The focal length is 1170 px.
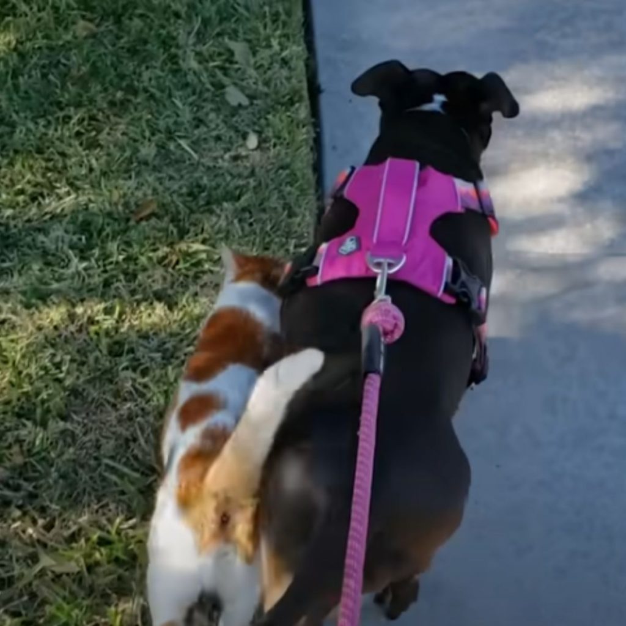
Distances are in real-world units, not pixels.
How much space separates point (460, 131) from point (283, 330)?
77 cm

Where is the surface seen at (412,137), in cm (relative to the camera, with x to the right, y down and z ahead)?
(26, -46, 307)

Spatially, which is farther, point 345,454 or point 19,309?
point 19,309

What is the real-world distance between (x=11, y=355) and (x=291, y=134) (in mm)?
1162

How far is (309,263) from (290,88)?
1.27 m

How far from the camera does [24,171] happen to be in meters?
3.68

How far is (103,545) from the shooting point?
2.94 m

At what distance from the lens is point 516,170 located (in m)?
3.82

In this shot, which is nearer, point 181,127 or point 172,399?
point 172,399

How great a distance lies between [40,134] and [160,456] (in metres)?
1.28

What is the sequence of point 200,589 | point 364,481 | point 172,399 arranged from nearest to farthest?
1. point 364,481
2. point 200,589
3. point 172,399

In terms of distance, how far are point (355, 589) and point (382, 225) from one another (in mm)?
1045

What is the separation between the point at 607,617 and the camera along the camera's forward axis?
2.89 metres

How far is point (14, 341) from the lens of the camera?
331cm

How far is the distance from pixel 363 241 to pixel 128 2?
188 cm

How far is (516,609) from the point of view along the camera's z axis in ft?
9.53

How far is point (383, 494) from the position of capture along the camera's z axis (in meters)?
2.19

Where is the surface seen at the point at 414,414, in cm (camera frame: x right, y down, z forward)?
(20, 20, 232)

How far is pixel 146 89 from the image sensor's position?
3.88 meters

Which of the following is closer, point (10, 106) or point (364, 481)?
point (364, 481)

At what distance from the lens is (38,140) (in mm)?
3754

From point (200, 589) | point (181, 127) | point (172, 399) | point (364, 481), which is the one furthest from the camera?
point (181, 127)

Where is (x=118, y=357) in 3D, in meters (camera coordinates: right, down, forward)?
(-0.55, 0.12, 3.30)
